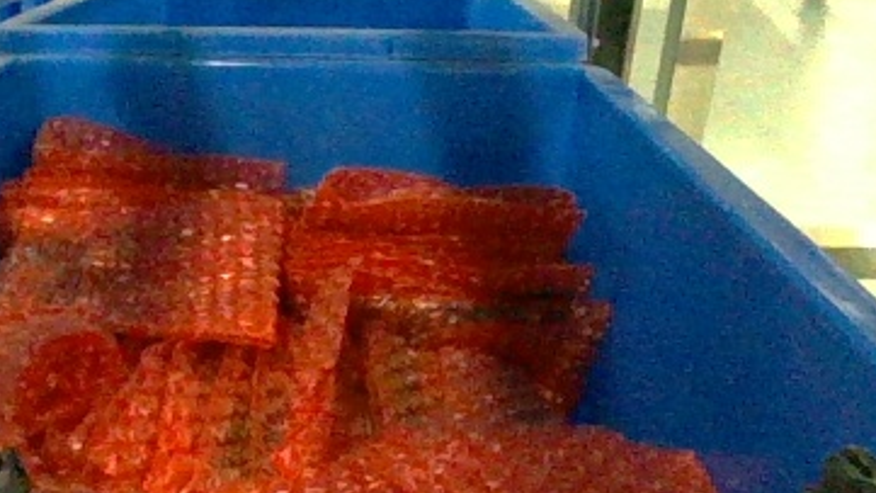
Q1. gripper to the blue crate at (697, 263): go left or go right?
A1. right

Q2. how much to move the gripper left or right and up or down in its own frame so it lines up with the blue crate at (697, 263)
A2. 124 millimeters to the right and 108 millimeters down

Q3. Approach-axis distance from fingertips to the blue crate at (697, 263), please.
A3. 229 millimeters

